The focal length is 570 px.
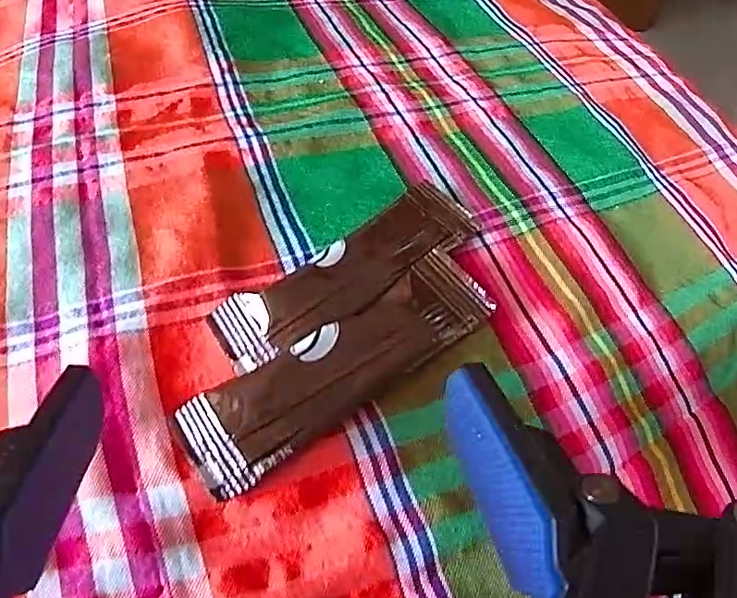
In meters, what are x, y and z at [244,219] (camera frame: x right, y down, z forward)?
(-0.039, -0.025, 0.175)

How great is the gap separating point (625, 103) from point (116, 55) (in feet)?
0.794

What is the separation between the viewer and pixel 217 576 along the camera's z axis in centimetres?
11.5

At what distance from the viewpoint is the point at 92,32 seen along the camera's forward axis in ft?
0.725

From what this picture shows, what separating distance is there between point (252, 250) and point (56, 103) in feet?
0.359

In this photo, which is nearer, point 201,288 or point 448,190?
point 201,288

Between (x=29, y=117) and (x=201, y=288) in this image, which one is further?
(x=29, y=117)

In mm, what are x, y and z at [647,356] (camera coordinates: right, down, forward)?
(91, 21, 168)

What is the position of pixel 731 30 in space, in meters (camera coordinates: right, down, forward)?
(1.490, -0.962, 1.728)

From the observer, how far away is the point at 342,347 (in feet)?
0.474

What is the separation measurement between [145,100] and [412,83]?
114mm

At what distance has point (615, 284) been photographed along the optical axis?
182 mm

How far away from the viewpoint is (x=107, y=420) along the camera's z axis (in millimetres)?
130

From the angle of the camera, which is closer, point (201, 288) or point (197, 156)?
point (201, 288)

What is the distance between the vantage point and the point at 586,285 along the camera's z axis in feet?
0.591

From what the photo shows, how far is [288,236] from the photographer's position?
17.4 cm

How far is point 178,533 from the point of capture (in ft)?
0.391

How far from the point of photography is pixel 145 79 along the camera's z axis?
0.681 ft

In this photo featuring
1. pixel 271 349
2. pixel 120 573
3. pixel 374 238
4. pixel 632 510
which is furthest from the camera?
pixel 374 238

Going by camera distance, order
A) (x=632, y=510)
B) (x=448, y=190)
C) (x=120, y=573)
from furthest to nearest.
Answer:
(x=448, y=190) → (x=120, y=573) → (x=632, y=510)

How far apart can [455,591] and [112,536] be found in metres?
0.081

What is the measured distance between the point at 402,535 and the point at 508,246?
10.2cm

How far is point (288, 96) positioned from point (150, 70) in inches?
2.40
